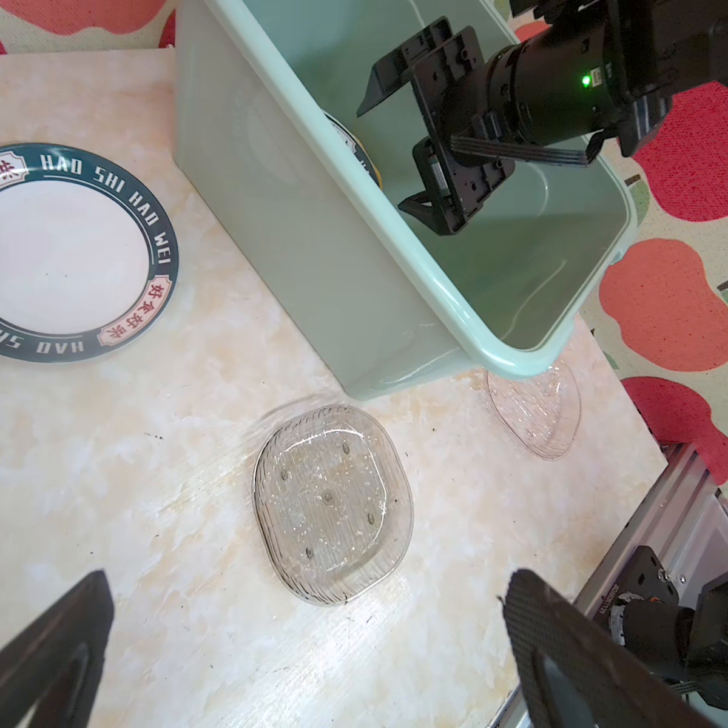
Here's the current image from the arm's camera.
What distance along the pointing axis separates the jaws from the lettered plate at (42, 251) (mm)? 277 millimeters
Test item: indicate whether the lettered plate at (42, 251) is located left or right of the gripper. left
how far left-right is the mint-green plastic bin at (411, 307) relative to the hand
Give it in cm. 6.7 centimeters right
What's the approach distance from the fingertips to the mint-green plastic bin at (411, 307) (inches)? 7.2 inches
